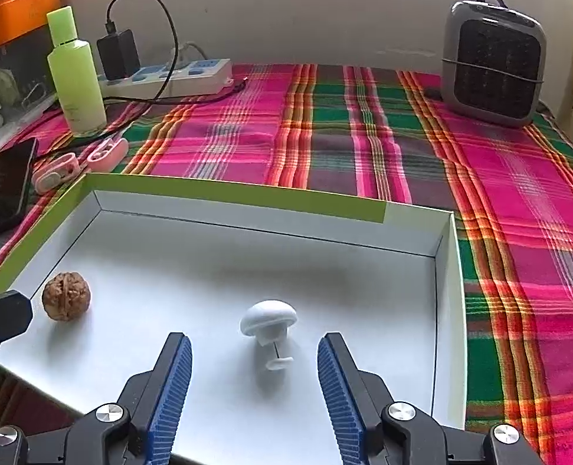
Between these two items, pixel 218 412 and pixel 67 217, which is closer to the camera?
pixel 218 412

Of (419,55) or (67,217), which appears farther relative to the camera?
(419,55)

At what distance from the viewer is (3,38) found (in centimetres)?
36.6

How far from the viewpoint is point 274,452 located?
0.427ft

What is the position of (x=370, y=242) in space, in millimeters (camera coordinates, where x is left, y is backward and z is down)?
(-49, -210, 6)

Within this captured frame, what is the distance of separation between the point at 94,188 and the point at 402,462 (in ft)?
0.827

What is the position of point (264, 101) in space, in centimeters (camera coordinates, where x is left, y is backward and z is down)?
(2.2, -39.0, -14.8)

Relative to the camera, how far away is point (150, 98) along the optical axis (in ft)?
1.368

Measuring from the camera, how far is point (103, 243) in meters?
0.224

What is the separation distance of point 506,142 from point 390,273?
24.5cm

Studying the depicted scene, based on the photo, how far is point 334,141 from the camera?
12.08 inches

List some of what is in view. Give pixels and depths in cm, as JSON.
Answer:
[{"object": "heater", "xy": [493, 63], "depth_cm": 30.8}, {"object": "brown walnut", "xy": [66, 296], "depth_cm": 16.4}]

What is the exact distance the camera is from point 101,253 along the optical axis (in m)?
0.217

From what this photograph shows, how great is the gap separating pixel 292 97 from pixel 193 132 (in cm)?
12.8

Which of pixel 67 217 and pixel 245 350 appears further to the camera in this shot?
pixel 67 217

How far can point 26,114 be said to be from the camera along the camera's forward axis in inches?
18.55

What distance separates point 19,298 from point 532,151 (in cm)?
43.4

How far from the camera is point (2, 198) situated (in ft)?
0.865
